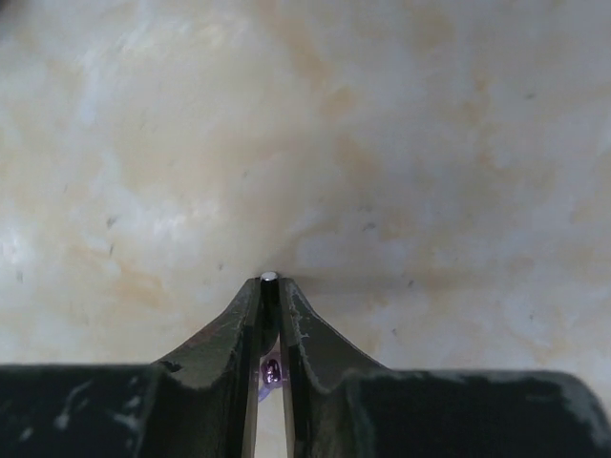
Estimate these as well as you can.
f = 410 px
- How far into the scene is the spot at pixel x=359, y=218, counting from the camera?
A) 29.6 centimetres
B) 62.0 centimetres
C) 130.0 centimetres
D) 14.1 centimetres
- D) 14.1 centimetres
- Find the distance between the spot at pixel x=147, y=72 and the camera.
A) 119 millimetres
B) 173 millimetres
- A) 119 millimetres
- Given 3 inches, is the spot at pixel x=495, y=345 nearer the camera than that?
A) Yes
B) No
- B) No
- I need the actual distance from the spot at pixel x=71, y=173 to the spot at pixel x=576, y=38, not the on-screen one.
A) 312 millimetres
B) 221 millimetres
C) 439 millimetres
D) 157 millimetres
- D) 157 millimetres
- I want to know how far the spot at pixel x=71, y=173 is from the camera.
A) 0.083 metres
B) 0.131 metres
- B) 0.131 metres
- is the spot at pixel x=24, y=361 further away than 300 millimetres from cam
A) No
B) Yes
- A) No
